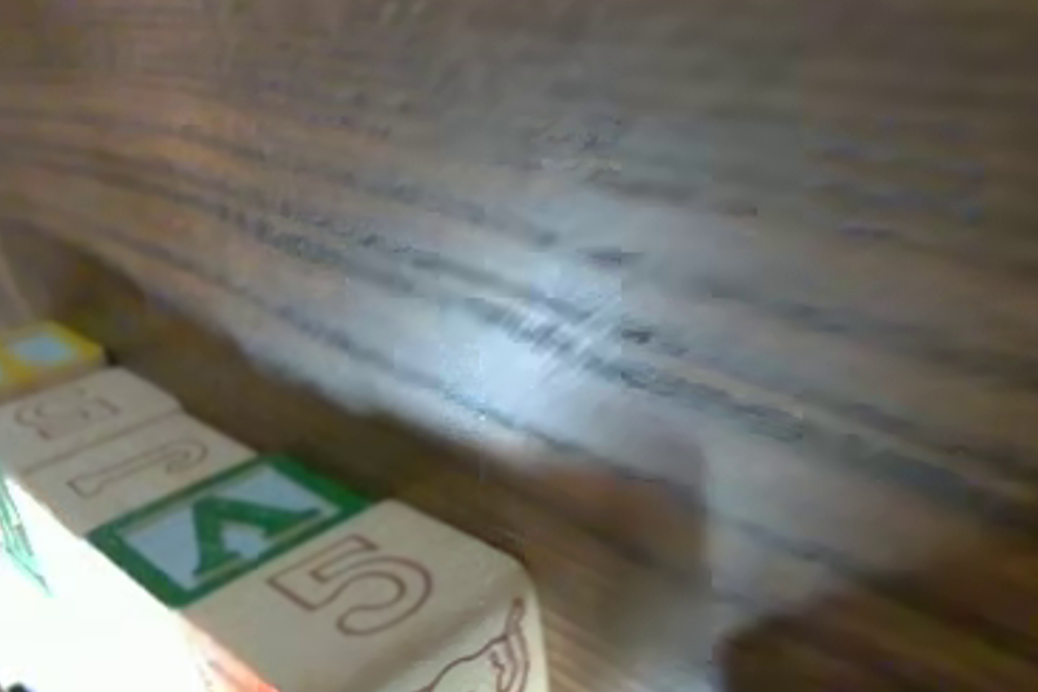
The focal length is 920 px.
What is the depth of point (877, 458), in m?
0.07
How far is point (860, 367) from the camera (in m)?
0.07
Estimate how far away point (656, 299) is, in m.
0.08
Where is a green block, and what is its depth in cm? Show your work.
Position in the image: (202, 534)
Edges: (129, 573), (322, 476)
Size in the image = √((322 − 129)² + (573 − 476)²) = 216 px
Physical size ≈ 2.8 cm
Distance from the camera = focal length × physical size / size in the image = 920 × 2.8 / 216 = 11.9 cm
